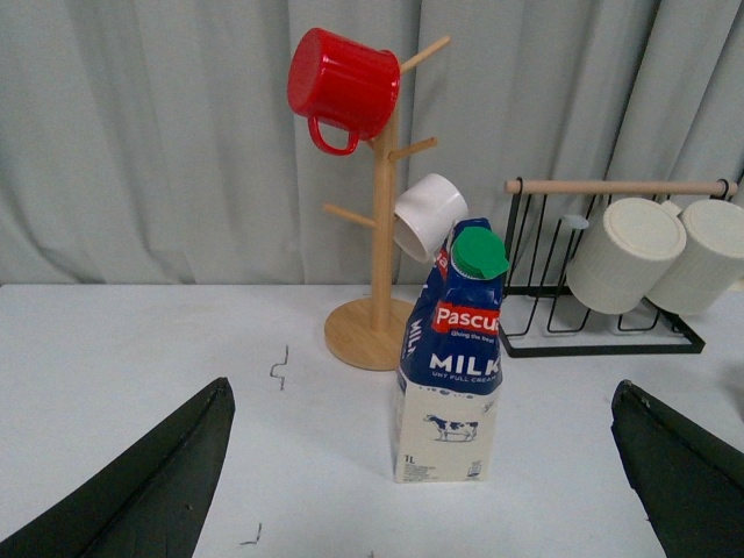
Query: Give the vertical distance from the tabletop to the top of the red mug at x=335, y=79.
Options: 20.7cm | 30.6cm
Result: 30.6cm
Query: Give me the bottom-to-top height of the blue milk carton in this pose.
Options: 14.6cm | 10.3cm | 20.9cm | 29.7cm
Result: 20.9cm
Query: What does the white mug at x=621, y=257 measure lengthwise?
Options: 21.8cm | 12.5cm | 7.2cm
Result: 12.5cm
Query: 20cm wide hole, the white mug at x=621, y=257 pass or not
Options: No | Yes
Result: Yes
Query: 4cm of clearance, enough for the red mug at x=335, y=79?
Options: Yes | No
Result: No
